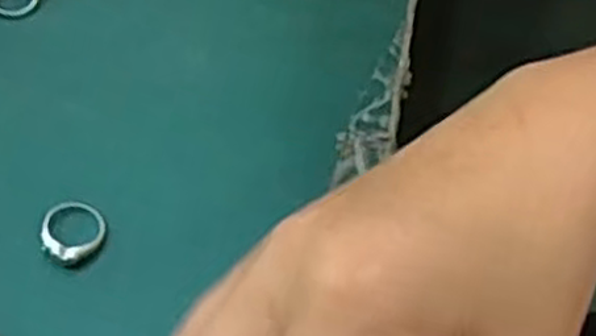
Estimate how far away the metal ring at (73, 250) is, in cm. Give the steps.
Opposite edges: (38, 233), (107, 233)
Real size: about 2.1 cm
Size in the image = 107 - 38 = 69 px
Focal length: about 940 px
Depth = focal length * real size / size in the image = 940 * 2.1 / 69 = 28.6 cm
